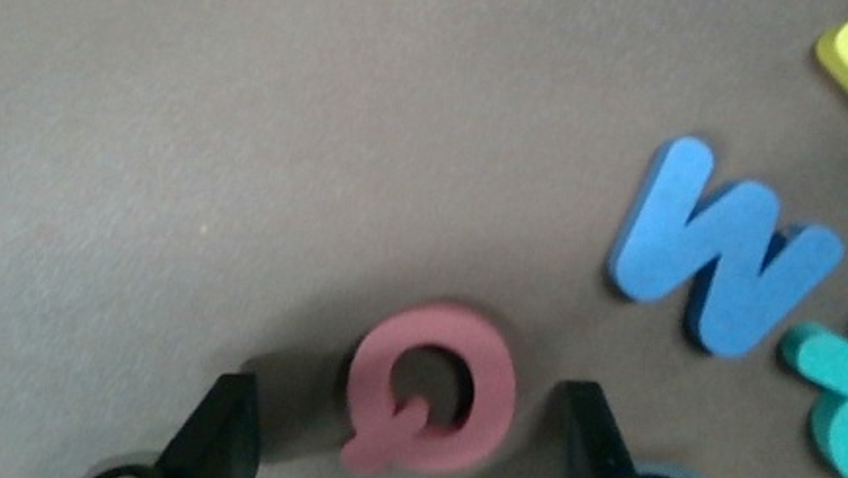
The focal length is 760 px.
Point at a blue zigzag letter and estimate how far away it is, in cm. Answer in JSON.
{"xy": [751, 272], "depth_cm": 14.3}
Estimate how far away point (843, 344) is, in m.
0.14
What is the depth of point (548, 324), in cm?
15.1
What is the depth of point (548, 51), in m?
0.15
